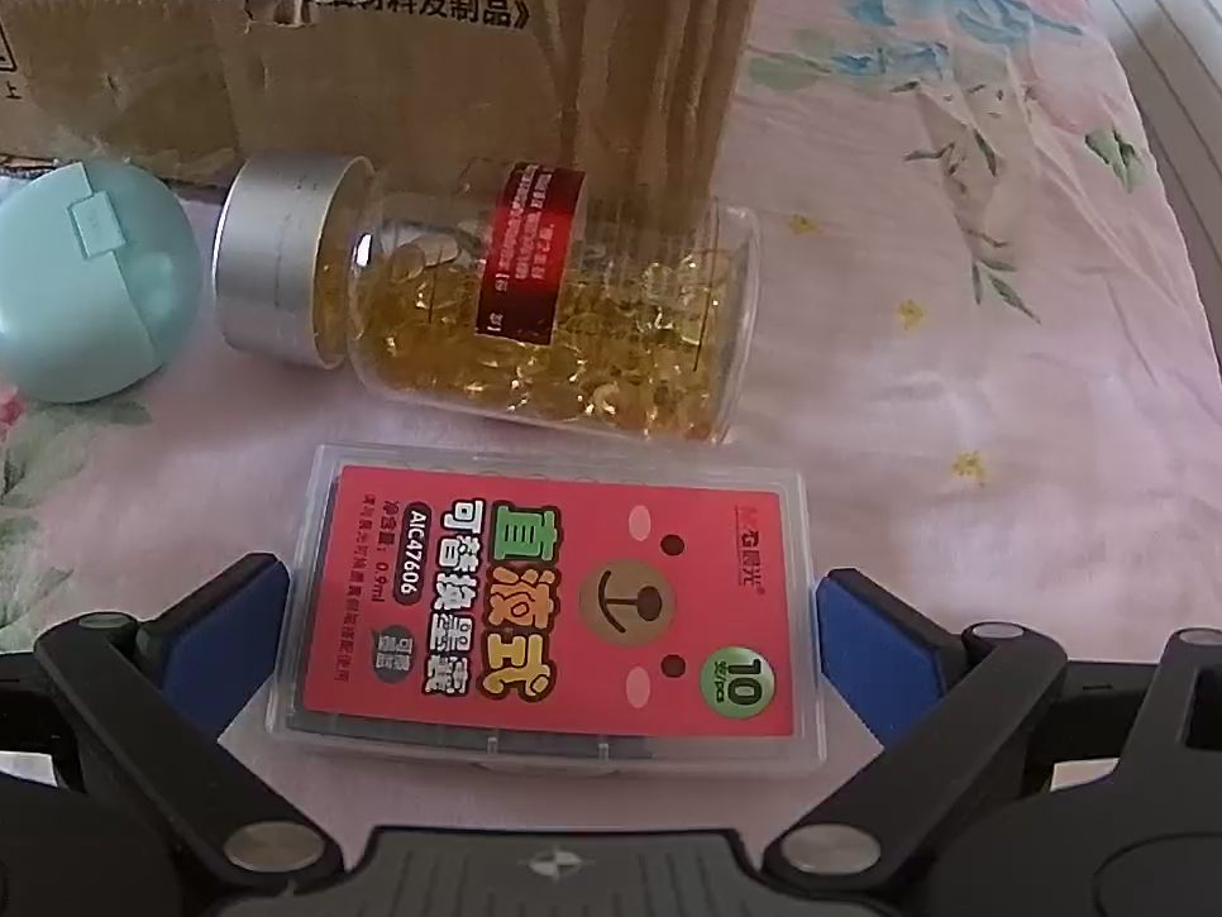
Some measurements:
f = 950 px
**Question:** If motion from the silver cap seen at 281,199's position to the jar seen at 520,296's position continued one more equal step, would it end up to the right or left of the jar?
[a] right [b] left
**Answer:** [a] right

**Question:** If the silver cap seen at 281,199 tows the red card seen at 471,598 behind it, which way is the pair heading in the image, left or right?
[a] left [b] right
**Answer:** [a] left

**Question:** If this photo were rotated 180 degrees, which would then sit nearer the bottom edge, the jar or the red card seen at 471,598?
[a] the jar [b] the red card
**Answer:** [a] the jar

